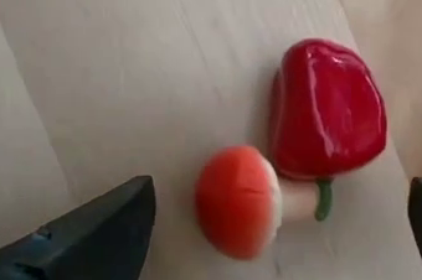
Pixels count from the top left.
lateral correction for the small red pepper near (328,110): Right by 0.4 in.
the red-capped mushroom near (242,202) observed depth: 3.7 in.
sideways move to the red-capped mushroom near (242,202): Left by 0.4 in.
